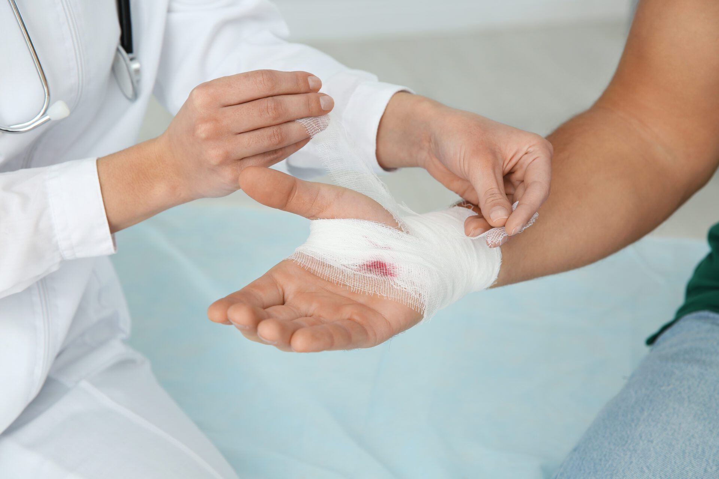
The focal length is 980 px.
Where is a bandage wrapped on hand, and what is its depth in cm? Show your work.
Location: (397, 248)
Edge pixels: (298, 121), (484, 289)
Span in the image = sqrt((484 - 298)**2 + (289 - 121)**2) = 251 px
Real span ~ 17.5 cm
Depth = focal length * real span / span in the image = 980 * 17.5 / 251 = 68.3 cm
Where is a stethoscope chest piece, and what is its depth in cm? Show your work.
Location: (126, 72)
Edge pixels: (120, 45), (133, 100)
Span in the image = sqrt((133 - 120)**2 + (100 - 45)**2) = 57 px
Real span ~ 4.4 cm
Depth = focal length * real span / span in the image = 980 * 4.4 / 57 = 75.6 cm
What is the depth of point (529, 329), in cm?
97.7
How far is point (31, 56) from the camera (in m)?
0.685
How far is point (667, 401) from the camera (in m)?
0.733
